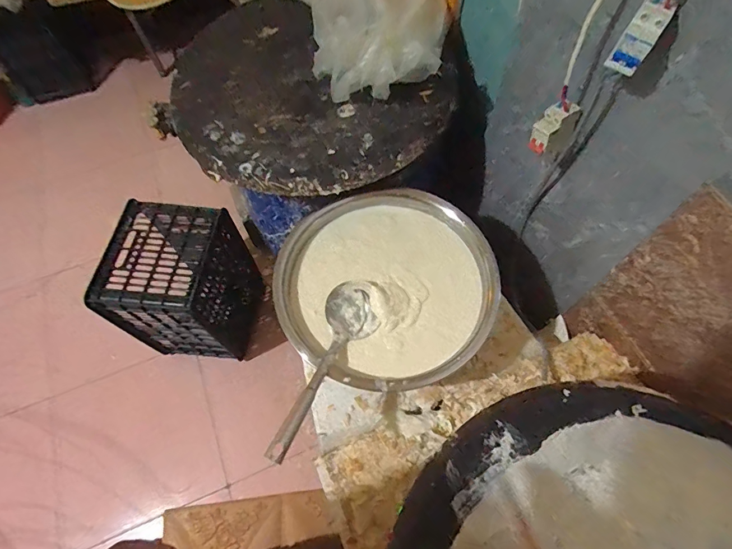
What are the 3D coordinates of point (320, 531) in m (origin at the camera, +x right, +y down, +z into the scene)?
(-0.133, 0.751, 1.178)

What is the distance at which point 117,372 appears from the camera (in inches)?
56.04

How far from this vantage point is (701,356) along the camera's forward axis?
0.64 meters

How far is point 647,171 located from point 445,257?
35.5 centimetres

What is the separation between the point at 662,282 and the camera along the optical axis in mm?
654

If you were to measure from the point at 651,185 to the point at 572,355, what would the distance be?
0.37 m

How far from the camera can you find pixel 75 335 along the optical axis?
4.837ft

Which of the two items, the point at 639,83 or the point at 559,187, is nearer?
the point at 639,83

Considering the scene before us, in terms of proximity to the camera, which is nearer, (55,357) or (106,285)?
(106,285)

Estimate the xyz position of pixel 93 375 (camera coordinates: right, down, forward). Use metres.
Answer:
(-0.990, 0.365, 1.467)

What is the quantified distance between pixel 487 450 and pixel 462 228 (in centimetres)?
45.6

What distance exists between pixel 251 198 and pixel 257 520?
95.3 cm

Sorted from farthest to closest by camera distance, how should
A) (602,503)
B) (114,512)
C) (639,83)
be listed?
(114,512) > (639,83) > (602,503)

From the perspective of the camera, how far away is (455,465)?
19.21 inches

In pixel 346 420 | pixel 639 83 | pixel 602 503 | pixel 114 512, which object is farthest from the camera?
pixel 114 512

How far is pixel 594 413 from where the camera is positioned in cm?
50.2

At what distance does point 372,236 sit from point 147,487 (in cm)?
107.1

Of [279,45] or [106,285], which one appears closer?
[279,45]

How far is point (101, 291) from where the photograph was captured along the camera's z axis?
1041 mm

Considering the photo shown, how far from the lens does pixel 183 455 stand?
4.304 feet

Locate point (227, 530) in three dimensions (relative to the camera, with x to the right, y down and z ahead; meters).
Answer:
(-0.411, 0.758, 1.197)

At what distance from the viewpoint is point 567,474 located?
0.47 m

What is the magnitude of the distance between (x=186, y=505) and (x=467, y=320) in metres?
1.07
